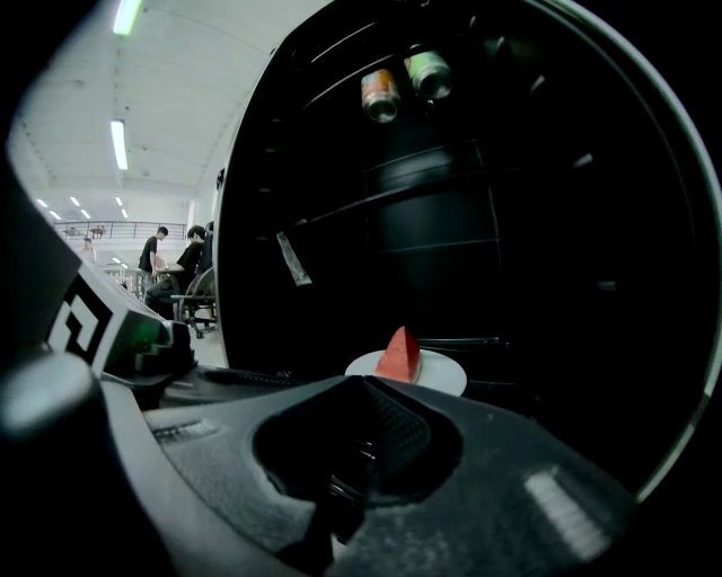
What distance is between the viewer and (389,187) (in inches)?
14.20

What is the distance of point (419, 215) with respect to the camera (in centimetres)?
33.3

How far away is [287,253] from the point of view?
21.5cm

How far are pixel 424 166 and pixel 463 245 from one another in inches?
7.60

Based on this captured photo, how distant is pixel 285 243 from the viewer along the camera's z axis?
0.704ft

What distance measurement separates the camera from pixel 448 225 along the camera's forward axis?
30.4cm

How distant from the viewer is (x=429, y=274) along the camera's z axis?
0.33m

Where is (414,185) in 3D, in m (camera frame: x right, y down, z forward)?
(0.111, -0.224, 0.326)

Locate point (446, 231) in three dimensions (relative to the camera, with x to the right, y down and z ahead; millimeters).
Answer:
(164, -114, 307)

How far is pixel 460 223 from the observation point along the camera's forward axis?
0.29 meters

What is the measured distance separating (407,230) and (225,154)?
345mm

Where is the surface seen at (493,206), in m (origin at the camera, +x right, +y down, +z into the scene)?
(0.241, -0.152, 0.252)

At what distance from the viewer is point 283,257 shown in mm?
228

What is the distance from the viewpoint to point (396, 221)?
1.180 feet

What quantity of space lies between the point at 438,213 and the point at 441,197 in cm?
3.4
